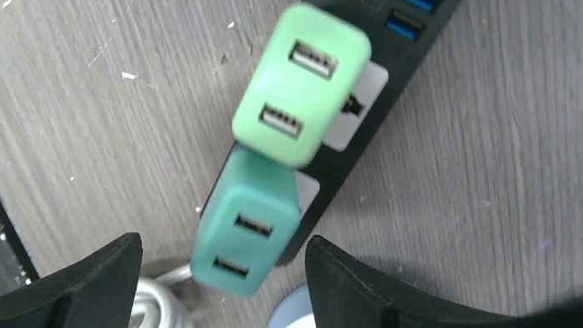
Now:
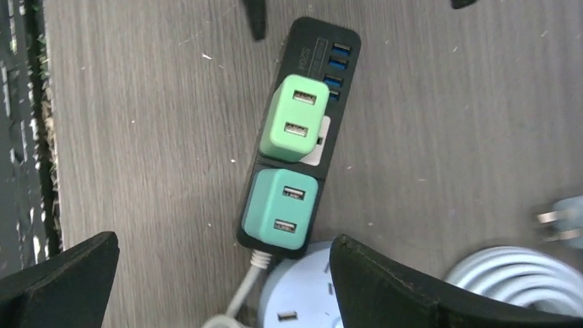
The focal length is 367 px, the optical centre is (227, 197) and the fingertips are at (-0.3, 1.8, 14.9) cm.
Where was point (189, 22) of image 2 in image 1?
[91, 28]
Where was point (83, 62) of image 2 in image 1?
out of view
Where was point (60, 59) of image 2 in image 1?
out of view
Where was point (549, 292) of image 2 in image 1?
out of view
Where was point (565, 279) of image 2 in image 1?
out of view
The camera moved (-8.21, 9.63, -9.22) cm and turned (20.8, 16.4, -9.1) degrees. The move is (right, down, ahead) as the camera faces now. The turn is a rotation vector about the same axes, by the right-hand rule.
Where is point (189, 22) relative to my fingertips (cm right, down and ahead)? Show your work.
Match in image 1: (91, 28)
Lens distortion: small
Without the rotation = (91, 28) rotated by (-20.8, -16.4, 9.1) degrees = (-2, 131)
Parallax in x = -2 - 189 = -191 px
Pixels from centre = -2 - 227 = -229 px
Depth = (focal length * move right - pixels from centre * move ahead) / parallax = (367 * (-8.21) - (-229) * (-9.22)) / (-191) = (-3013.07 - 2111.38) / (-191) = -5124.45 / (-191) = 26.8 cm
Right of the camera = (x - centre x) * depth / focal length = (189 - 227) * 26.8 / 367 = -2.8 cm
Down from the camera = (y - centre y) * depth / focal length = (22 - 197) * 26.8 / 367 = -12.8 cm
From the fingertips = (right, down, depth) - fingertips = (-2.8, -12.8, 26.8) - (-0.3, 1.8, 14.9) = (-2.5, -14.6, 11.9) cm
Between the fingers? no
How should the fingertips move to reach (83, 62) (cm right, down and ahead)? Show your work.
Match in image 1: out of view, so can't triangulate
Depth: about 26.4 cm
Right of the camera: about -10.5 cm
Down from the camera: about -9.8 cm
From the fingertips = (right, down, depth) - fingertips = (-10.5, -9.8, 26.4) - (-0.3, 1.8, 14.9) = (-10.2, -11.6, 11.5) cm
Between the fingers? no
